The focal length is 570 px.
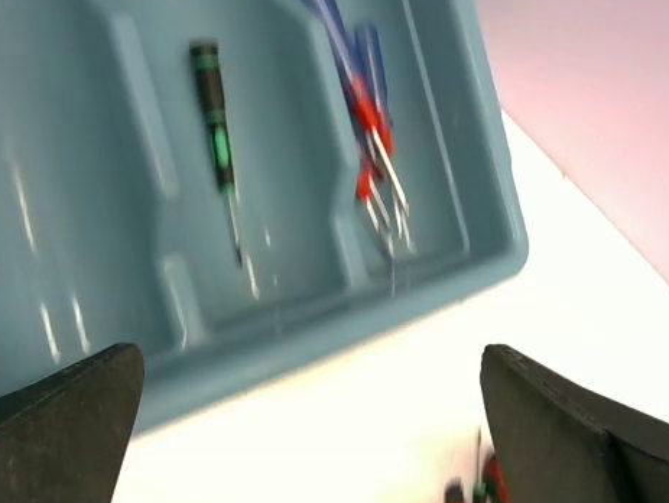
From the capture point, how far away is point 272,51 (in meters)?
0.382

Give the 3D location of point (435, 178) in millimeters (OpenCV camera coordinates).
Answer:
(79, -57, 449)

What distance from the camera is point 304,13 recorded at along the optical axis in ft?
1.199

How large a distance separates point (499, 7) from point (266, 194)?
0.268 m

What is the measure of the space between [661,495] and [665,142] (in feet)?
1.849

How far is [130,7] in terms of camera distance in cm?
35.7

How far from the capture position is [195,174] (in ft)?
1.173

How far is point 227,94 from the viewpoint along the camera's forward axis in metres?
0.381

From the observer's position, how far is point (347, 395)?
41.6 centimetres

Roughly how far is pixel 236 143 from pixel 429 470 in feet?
0.974

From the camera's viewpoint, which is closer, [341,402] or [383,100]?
[341,402]

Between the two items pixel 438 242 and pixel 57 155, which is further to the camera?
pixel 438 242

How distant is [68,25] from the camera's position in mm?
311

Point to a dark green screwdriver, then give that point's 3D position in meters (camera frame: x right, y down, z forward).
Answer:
(214,129), at (-0.076, -0.077, 0.366)

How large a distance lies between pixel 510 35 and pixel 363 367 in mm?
316

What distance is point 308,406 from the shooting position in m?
0.395

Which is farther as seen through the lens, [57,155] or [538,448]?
[57,155]

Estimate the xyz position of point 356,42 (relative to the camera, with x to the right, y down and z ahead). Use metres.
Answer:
(0.017, -0.161, 0.448)
